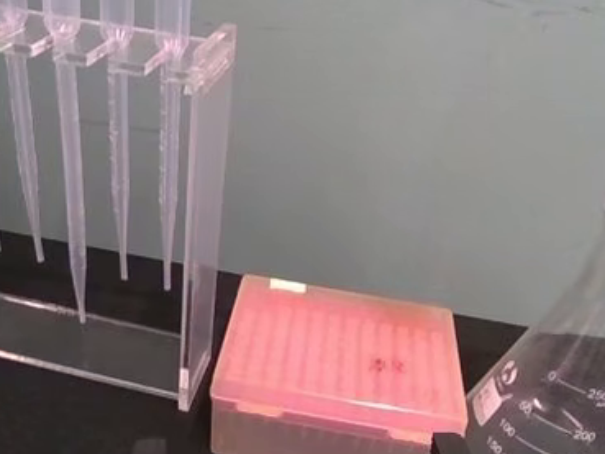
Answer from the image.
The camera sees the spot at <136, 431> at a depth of 12.6in.
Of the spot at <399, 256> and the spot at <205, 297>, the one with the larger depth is the spot at <399, 256>.
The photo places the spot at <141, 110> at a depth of 27.7in.
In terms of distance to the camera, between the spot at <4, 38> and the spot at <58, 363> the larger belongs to the spot at <58, 363>.
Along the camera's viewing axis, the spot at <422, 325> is 11.2in out.
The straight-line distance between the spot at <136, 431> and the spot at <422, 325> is 6.1in.
